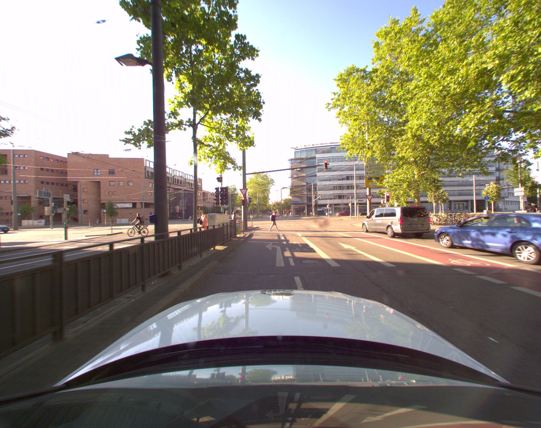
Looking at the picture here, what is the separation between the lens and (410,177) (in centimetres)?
2149

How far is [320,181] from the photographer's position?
72238mm

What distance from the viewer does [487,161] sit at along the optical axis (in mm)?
17606

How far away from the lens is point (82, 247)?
8.39 feet

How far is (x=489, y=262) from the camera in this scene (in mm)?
5938

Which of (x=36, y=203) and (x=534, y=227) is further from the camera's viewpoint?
(x=36, y=203)

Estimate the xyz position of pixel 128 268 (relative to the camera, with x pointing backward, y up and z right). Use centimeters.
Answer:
(-335, -90, -241)

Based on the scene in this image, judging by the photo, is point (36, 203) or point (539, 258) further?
point (36, 203)

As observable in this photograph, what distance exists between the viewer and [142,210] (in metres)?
63.8

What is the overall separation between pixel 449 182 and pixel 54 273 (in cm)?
9363

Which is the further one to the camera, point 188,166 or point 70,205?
point 70,205

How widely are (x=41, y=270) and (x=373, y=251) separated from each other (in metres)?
8.61

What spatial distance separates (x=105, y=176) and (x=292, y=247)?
7598cm

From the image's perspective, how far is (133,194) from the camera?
63.4m

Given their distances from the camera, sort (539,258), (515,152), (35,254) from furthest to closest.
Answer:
(515,152)
(539,258)
(35,254)

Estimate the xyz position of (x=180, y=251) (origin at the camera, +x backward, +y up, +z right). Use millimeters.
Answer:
(-5174, -986, -2397)

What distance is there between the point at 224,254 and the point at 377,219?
11063mm

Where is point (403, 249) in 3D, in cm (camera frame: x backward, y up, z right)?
(-809, -145, 516)

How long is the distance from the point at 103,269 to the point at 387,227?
1366cm

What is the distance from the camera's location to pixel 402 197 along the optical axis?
20.0 meters

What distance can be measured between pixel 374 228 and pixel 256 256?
34.8ft

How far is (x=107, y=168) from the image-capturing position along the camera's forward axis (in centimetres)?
6235

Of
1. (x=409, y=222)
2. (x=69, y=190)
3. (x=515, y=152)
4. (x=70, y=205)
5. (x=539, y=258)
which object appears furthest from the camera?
(x=69, y=190)
